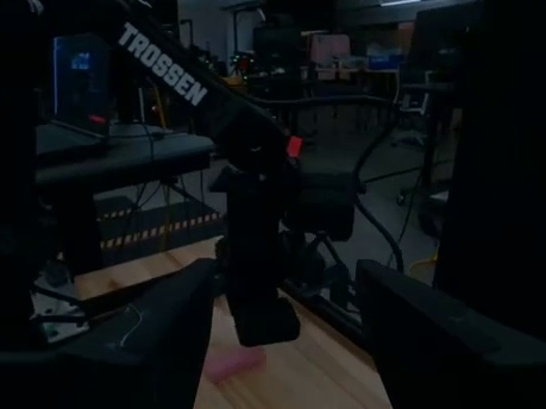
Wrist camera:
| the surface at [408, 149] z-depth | 472.4 centimeters. |
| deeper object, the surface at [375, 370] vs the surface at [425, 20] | The surface at [425, 20]. |
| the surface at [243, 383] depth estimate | 43.0 centimeters. |
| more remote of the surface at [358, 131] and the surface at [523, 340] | The surface at [358, 131]. |
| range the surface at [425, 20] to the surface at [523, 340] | 319.4 centimeters. |
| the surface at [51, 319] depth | 47.4 centimeters. |
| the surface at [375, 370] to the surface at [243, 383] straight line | 15.5 centimeters. |
